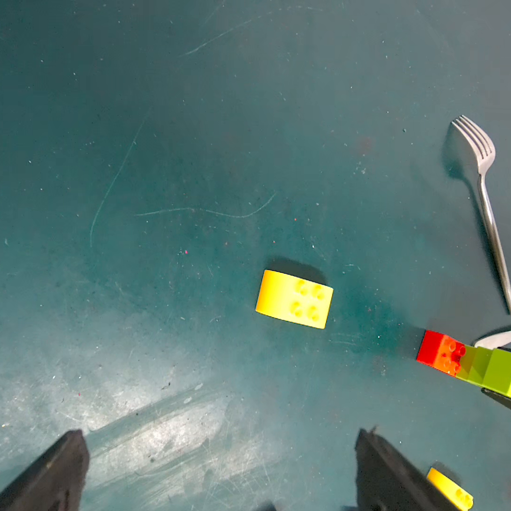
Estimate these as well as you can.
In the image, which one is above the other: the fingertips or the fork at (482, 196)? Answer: The fork at (482, 196)
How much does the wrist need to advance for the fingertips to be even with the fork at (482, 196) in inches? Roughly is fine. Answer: 11 inches
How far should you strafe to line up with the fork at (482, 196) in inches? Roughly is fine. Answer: Right 11 inches
